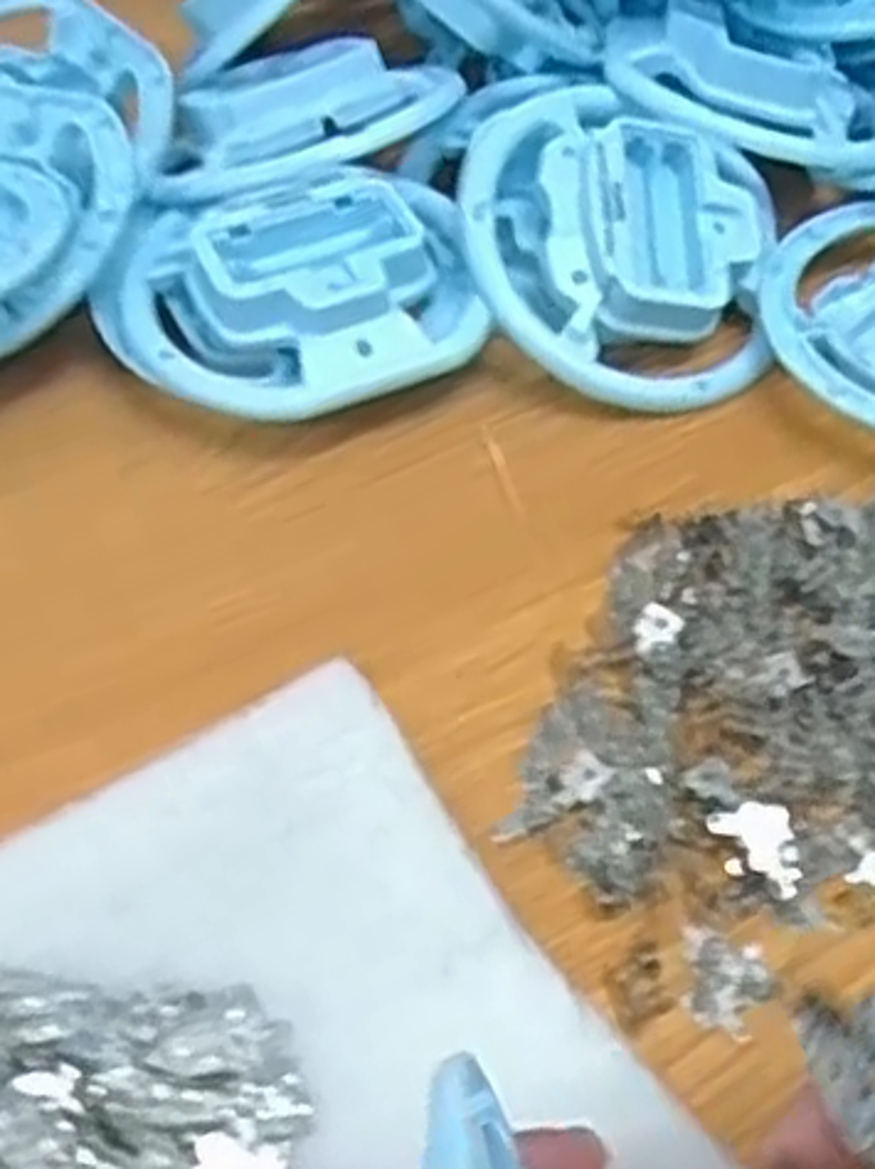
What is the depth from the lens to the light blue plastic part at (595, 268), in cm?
44.4
